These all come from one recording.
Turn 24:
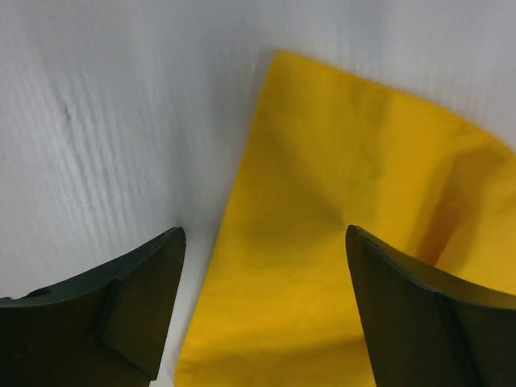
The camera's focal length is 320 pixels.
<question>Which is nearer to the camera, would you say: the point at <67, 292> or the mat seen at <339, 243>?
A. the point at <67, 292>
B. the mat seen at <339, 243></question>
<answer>A</answer>
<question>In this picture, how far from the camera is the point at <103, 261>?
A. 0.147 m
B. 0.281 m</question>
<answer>A</answer>
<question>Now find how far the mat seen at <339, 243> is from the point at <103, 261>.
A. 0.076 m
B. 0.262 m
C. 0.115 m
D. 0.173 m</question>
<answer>C</answer>
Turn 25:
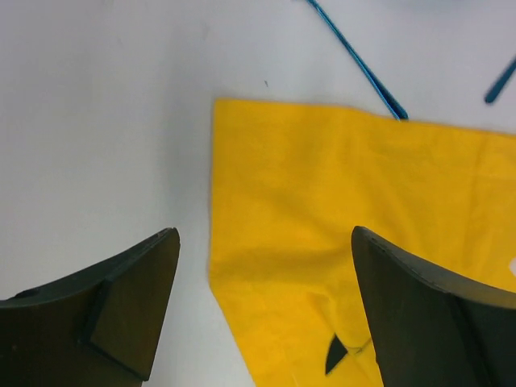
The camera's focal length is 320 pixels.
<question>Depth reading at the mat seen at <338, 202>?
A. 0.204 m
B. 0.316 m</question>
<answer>B</answer>
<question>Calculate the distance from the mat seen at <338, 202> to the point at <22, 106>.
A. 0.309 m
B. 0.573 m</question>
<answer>A</answer>
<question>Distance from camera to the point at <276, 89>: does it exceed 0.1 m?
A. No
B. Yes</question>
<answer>B</answer>
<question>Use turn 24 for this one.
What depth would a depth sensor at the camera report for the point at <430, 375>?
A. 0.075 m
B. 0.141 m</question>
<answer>A</answer>
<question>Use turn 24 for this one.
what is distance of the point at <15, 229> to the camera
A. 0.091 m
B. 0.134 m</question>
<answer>B</answer>
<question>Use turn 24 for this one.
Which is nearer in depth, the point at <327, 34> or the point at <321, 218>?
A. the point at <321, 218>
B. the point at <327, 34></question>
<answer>B</answer>
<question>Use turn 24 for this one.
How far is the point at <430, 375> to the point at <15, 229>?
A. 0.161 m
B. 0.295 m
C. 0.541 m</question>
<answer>A</answer>
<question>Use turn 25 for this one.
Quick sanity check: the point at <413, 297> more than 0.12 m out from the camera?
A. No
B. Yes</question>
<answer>A</answer>
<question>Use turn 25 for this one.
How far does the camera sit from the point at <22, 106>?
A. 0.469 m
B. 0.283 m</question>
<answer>B</answer>
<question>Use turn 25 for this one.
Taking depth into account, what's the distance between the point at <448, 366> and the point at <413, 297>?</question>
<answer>0.019 m</answer>
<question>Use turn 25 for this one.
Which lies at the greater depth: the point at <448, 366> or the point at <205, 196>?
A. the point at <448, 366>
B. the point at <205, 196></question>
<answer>B</answer>
